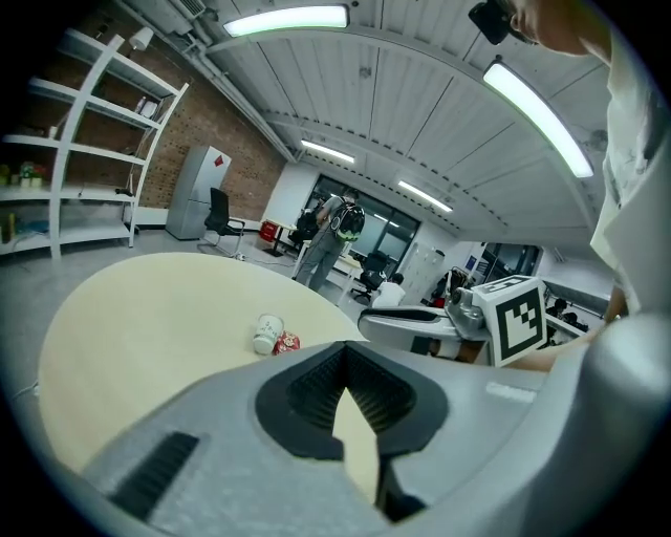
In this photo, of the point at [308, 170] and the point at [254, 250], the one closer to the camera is the point at [254, 250].
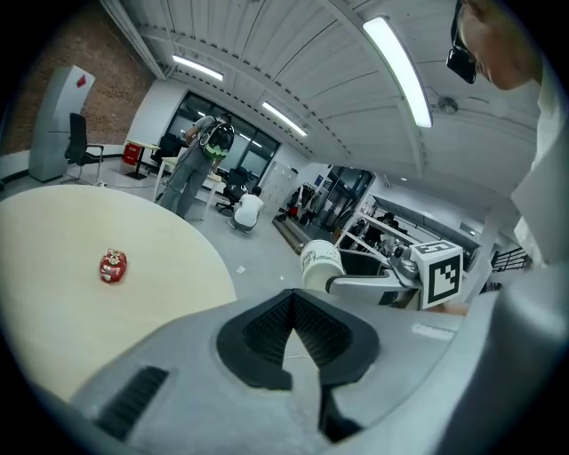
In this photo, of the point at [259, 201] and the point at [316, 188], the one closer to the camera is the point at [259, 201].
